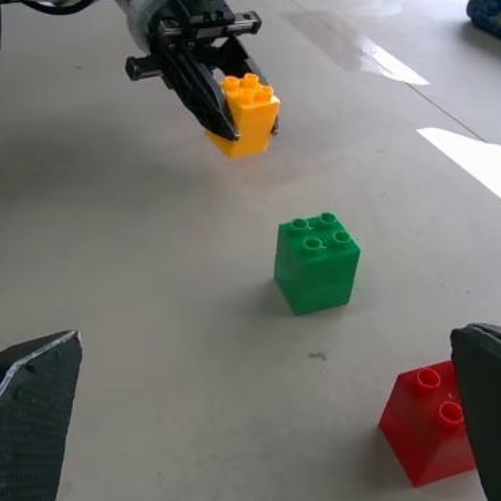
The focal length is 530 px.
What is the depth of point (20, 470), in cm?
7.3
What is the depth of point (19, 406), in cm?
7.4
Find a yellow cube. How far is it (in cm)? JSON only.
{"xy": [247, 111], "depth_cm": 31.8}
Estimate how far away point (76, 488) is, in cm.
20.7
